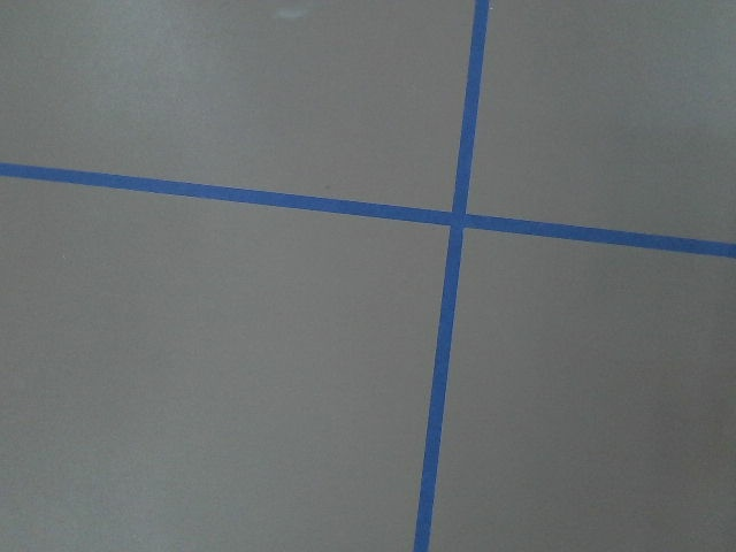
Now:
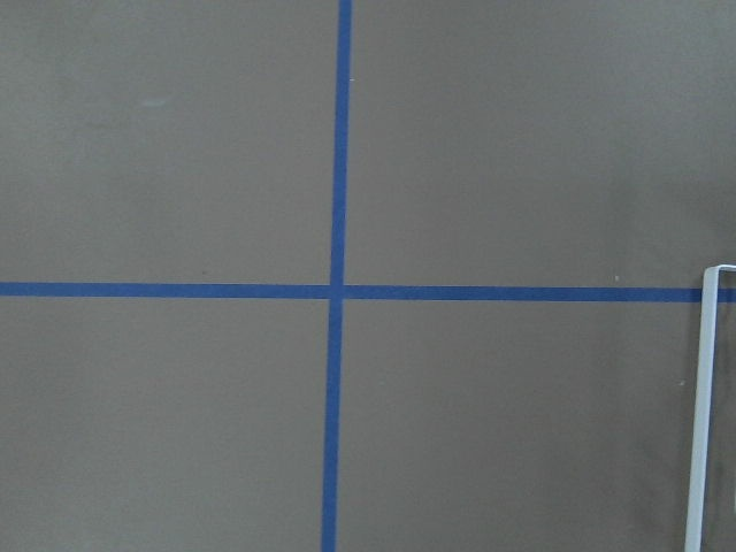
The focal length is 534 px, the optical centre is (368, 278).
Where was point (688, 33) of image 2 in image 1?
out of view
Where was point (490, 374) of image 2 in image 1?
[607, 317]
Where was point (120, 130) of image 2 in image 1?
[254, 39]
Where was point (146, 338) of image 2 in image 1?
[264, 247]
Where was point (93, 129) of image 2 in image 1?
[228, 35]
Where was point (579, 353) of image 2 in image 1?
[701, 306]
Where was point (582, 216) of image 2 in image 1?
[718, 167]
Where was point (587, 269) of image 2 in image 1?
[718, 222]
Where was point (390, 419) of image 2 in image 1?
[500, 351]
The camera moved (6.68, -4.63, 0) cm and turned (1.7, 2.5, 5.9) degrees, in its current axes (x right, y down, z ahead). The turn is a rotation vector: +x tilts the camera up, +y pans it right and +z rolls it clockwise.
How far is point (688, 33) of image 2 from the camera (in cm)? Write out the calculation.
Same point in image 1: out of view, so can't triangulate
Depth by eye ≈ 40.3 cm
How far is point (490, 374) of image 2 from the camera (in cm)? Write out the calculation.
Same point in image 1: (607, 317)
Lens distortion: small
With the camera's turn undone = (607, 317) rotated by (-1.7, -2.5, -5.9) degrees = (583, 309)
Parallax in x = 583 − 490 = 93 px
Pixels from centre = 583 − 368 = 215 px
Depth = (focal length × move right − pixels from centre × move ahead) ÷ parallax = (534 × 6.68 − 215 × 0) ÷ 93 = (3567.12 − 0) ÷ 93 = 3567.12 ÷ 93 = 38.4 cm
